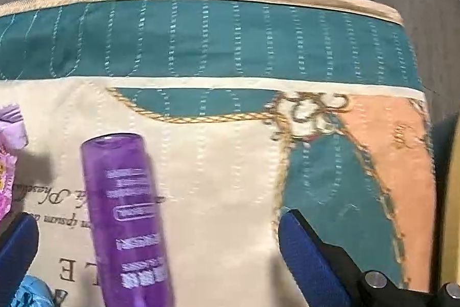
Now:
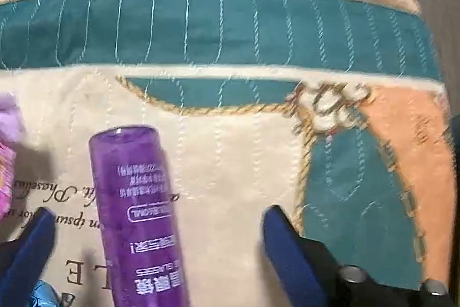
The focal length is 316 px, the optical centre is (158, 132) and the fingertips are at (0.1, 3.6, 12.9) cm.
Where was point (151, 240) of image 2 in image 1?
[136, 238]
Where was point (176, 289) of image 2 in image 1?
[160, 284]
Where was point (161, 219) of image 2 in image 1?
[146, 219]
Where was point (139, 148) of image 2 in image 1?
[126, 154]
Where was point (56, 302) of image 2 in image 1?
[50, 297]
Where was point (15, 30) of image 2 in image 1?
[13, 42]
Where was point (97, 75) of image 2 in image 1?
[90, 85]
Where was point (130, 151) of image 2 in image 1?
[118, 156]
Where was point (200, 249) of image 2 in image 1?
[184, 247]
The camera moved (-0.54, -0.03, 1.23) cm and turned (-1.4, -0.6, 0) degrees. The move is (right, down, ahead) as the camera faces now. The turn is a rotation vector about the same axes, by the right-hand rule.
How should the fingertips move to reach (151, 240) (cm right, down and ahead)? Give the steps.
Same point in image 1: (136, 238)
Lens distortion: too large to triangulate
Depth ≈ 12.2 cm
Right of the camera ≈ -0.3 cm
Down from the camera ≈ 4.4 cm
From the fingertips = (right, down, depth) - fingertips = (-0.3, 4.4, 12.2) - (0.1, 3.6, 12.9) = (-0.4, 0.8, -0.7) cm
Between the fingers? yes
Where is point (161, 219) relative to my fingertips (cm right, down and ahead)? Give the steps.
Same point in image 1: (146, 219)
Lens distortion: small
Without the rotation = (146, 219) rotated by (1.4, 0.6, 0) degrees = (149, 211)
Disparity in x = 149 - 161 = -12 px
Pixels from centre = 149 - 158 = -9 px
Depth = (focal length * move right - pixels from centre * move ahead) / disparity = (316 * (-0.54) - (-9) * 1.23) / (-12) = (-170.64 - (-11.07)) / (-12) = -159.57 / (-12) = 13.3 cm
Right of the camera = (x - centre x) * depth / focal length = (161 - 158) * 13.3 / 316 = 0.1 cm
Down from the camera = (y - centre y) * depth / focal length = (219 - 132) * 13.3 / 316 = 3.7 cm
From the fingertips = (right, down, depth) - fingertips = (0.1, 3.7, 13.3) - (0.1, 3.6, 12.9) = (0.0, 0.1, 0.4) cm
Between the fingers? yes
